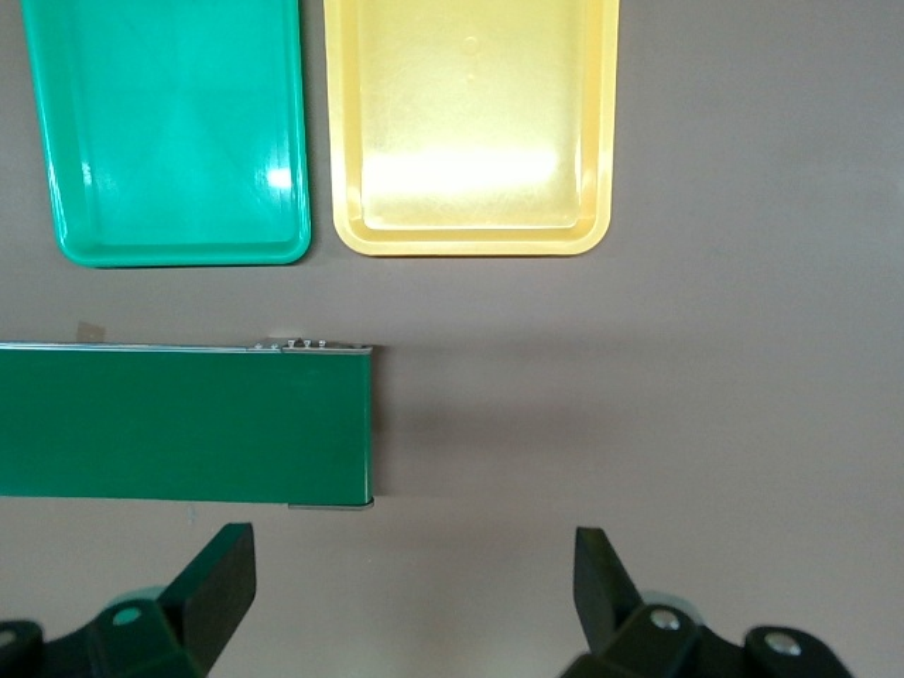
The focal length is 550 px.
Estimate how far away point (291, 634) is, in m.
0.630
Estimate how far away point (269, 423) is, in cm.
51.5
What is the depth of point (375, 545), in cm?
60.8
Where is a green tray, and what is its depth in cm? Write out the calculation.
Pixel: (171, 112)
Edges: (42, 134), (302, 128)
Apparent span = √((302 - 42)² + (134 - 128)²) = 260 px
True span ≈ 24.7 cm
Depth = focal length × true span / apparent span = 550 × 24.7 / 260 = 52.2 cm
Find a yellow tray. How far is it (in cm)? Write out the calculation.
Pixel: (472, 106)
Edges: (331, 127), (612, 127)
Apparent span = 612 - 331 = 281 px
True span ≈ 26.1 cm
Depth = focal length × true span / apparent span = 550 × 26.1 / 281 = 51.1 cm
